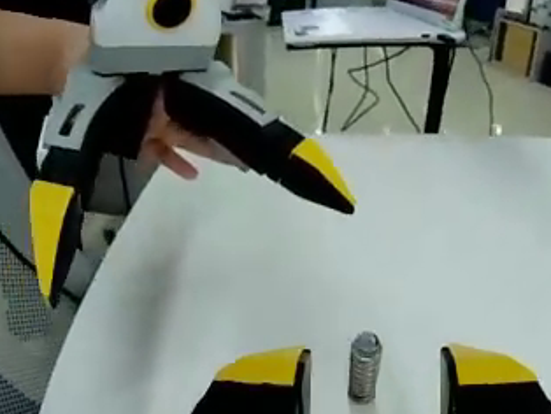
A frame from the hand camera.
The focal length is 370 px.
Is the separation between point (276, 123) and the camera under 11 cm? nope
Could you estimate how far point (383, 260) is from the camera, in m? 0.299 m
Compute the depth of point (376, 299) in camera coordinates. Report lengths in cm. 26.4 cm
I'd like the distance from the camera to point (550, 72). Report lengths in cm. 369.0 cm
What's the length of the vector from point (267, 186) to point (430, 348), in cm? 25.1 cm
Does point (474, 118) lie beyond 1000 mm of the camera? yep
